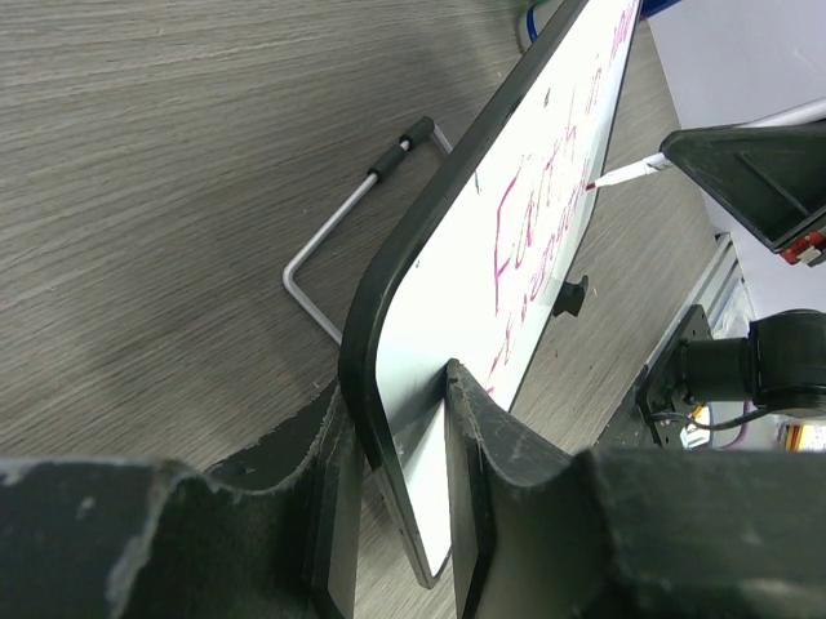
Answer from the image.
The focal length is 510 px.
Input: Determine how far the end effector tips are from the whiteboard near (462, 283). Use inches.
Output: 1.3
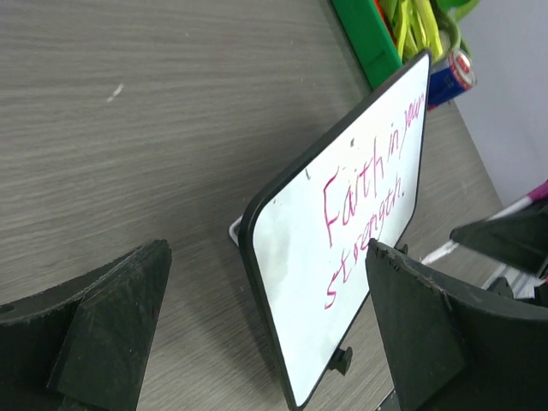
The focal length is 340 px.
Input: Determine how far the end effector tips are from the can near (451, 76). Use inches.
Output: 14.7
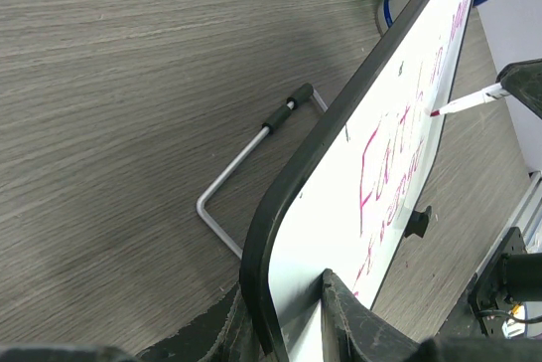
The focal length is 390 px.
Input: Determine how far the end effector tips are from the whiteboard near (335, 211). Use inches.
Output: 1.3
